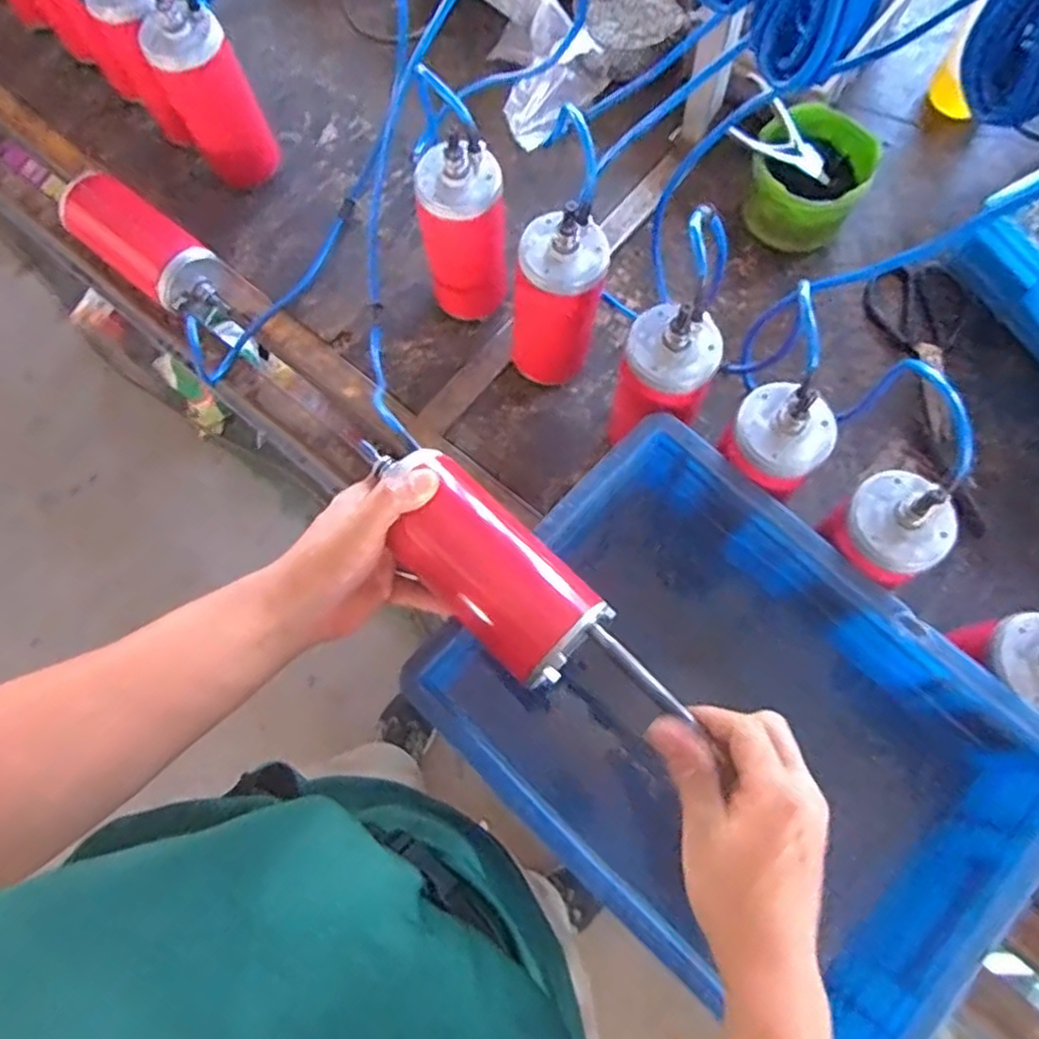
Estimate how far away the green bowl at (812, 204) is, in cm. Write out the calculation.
Edge pixels: (844, 113), (758, 242)
Physical size: about 16.1 cm
Size in the image = sqrt((844 - 758)^2 + (242 - 113)^2) = 155 px
Focal length: about 720 px
Distance = focal length * physical size / size in the image = 720 * 16.1 / 155 = 74.8 cm
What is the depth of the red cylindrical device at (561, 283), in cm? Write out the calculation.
Edge pixels: (570, 203), (548, 387)
Physical size: about 16.9 cm
Size in the image = sqrt((570 - 548)^2 + (387 - 203)^2) = 185 px
Distance = focal length * physical size / size in the image = 720 * 16.9 / 185 = 65.8 cm
